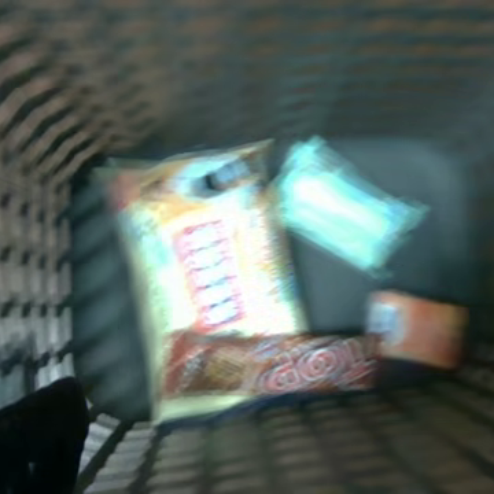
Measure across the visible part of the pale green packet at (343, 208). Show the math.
True size ≈ 12.8 cm
Edge pixels: (282, 169), (398, 244)
Apparent size = sqrt((398 - 282)^2 + (244 - 169)^2) = 138 px
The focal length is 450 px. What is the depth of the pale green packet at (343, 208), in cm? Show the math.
Distance from the camera = focal length * true size / apparent size = 450 * 12.8 / 138 = 41.7 cm
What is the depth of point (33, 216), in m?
0.32
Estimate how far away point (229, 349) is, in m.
0.34
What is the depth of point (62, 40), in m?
0.25
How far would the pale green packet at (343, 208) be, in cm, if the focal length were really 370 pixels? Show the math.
Distance from the camera = focal length * true size / apparent size = 370 * 12.8 / 138 = 34.3 cm
